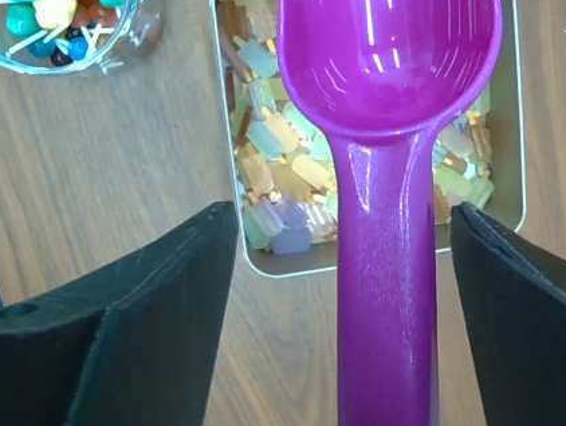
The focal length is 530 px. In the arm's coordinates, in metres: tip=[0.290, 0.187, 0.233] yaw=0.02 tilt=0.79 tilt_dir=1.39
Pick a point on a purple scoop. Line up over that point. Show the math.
Purple scoop: at (390, 34)
Going straight down, the gripper lands at: (341, 213)
Gap right in the picture ≈ 0.016 m
Gap up in the picture ≈ 0.051 m
Picture right, in the arm's axes = (cos(yaw), sin(yaw)) = (cos(0.02), sin(0.02)) = (1.000, 0.020)
Picture up, in the arm's axes = (-sin(yaw), cos(yaw)) = (-0.020, 1.000)
Move = gap right × picture right + gap up × picture up = 0.016 × (1.000, 0.020) + 0.051 × (-0.020, 1.000) = (0.015, 0.051) m
Goal = tip + move = (0.290, 0.187) + (0.015, 0.051) = (0.305, 0.238) m
Length of the move = √(0.015² + 0.051²) = 0.053 m
Lined up already (within 0.02 m)? 0.053 ≥ 0.02, so no
